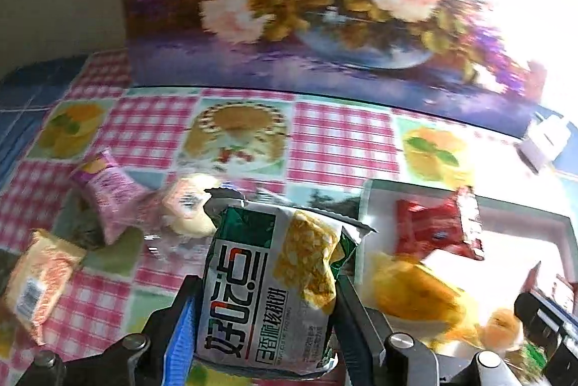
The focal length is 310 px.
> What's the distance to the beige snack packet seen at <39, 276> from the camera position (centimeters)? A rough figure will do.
22 centimeters, roughly.
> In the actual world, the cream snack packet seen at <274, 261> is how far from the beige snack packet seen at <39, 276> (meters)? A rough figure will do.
About 0.24 meters.
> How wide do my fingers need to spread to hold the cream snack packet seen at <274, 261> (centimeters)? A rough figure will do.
About 5 centimeters across.
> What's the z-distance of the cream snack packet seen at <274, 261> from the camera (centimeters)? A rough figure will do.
That's 11 centimeters.
